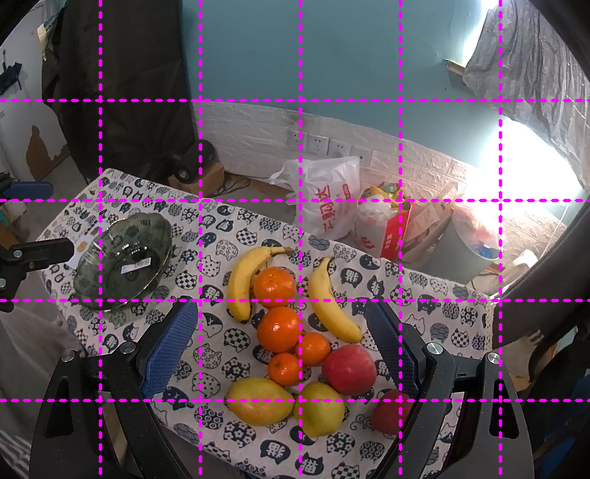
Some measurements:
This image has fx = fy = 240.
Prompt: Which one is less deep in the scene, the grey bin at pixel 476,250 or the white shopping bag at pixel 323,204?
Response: grey bin

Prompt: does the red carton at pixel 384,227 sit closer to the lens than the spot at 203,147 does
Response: yes

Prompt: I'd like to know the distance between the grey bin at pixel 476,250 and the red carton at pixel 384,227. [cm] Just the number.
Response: 32.1

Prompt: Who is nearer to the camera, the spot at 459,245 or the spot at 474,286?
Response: spot at 459,245

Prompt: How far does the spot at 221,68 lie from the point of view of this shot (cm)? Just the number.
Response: 73.5

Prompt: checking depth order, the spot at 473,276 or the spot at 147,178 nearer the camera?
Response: spot at 473,276

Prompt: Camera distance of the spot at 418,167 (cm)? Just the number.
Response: 73.7

